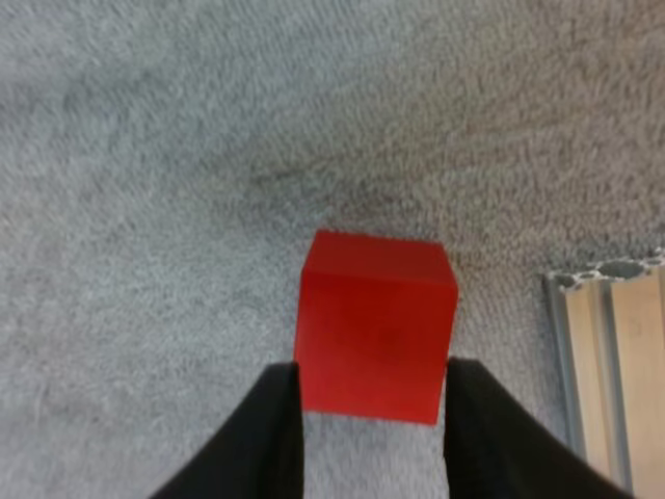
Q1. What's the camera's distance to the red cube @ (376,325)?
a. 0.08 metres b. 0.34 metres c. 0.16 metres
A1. c.

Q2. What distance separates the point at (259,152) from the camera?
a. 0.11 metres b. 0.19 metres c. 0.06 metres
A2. b.

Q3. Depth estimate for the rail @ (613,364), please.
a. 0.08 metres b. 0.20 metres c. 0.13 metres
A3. b.

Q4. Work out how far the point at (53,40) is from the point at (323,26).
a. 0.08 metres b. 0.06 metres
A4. a.

